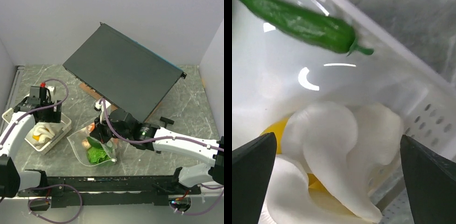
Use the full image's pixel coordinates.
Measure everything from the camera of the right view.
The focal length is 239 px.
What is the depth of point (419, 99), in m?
0.24
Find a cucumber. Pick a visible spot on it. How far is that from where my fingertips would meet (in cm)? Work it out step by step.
Where the fingertips would meet: at (337, 140), depth ≈ 14.9 cm
Cucumber: at (302, 22), depth ≈ 19.5 cm
Forward = object depth - fingertip depth = 19.5 - 14.9 = 4.6 cm
Right of the fingertips ≈ -3.1 cm
Down from the fingertips ≈ -9.1 cm
Straight-line distance = sqrt(forward^2 + right^2 + down^2) = sqrt(4.6^2 + (-3.1)^2 + (-9.1)^2) = 10.7 cm
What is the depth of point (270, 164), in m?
0.14
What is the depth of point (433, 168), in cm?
9.2
